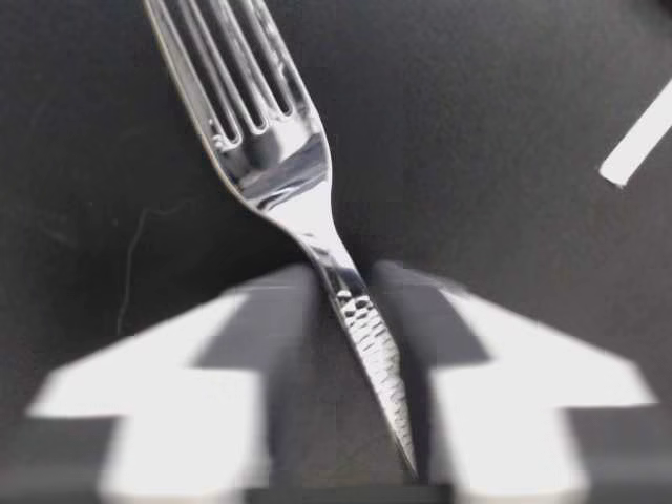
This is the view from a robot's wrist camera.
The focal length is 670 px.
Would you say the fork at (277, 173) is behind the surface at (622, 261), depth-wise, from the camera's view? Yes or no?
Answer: No.
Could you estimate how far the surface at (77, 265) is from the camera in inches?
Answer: Around 5.9 in.
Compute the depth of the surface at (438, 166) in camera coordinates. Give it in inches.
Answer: Around 6.4 in.
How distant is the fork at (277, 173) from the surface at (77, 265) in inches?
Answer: Around 1.9 in.
